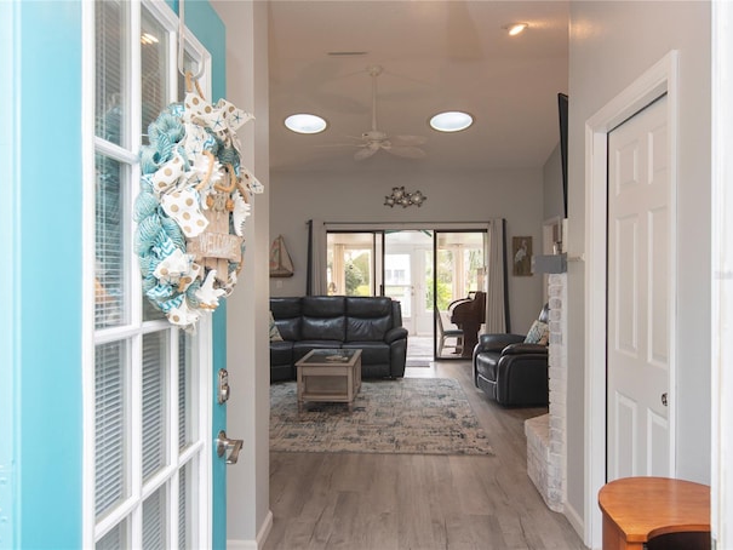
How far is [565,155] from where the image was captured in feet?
9.07

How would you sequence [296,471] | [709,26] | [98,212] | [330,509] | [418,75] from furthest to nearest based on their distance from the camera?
[418,75] → [296,471] → [330,509] → [709,26] → [98,212]

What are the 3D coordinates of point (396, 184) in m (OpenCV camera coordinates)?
(0.49, -1.44, 7.24)

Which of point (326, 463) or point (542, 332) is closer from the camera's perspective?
point (326, 463)

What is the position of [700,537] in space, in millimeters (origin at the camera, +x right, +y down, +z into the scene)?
(911, 714, 1221)

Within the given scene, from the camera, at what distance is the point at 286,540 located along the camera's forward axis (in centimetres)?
233

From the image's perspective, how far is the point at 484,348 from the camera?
17.1ft

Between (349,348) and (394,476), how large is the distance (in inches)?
111

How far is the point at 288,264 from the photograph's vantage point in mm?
7407

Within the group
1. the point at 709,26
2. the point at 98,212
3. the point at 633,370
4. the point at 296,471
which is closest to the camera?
the point at 98,212

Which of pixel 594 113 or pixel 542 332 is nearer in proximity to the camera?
pixel 594 113

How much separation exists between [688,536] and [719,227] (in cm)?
121

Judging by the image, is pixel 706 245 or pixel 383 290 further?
pixel 383 290

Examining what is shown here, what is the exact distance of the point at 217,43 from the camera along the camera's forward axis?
1.22 metres

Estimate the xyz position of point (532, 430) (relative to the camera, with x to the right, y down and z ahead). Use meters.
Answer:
(1.10, 1.03, 2.97)

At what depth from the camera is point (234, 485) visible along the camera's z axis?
2.19 meters

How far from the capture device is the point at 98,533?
0.72 meters

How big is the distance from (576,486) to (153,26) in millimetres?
2711

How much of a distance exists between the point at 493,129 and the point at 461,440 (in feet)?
13.0

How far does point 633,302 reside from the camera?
77.6 inches

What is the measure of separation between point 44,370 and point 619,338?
221cm

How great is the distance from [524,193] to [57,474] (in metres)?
7.26

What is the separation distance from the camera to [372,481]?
3.01 meters
